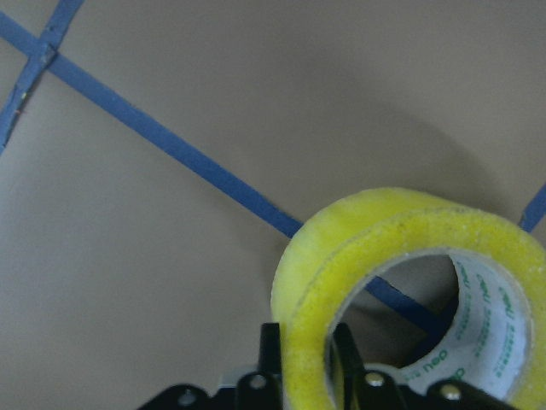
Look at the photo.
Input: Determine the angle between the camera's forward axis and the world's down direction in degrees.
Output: 9
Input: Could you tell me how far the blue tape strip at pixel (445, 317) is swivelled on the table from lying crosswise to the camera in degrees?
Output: 58
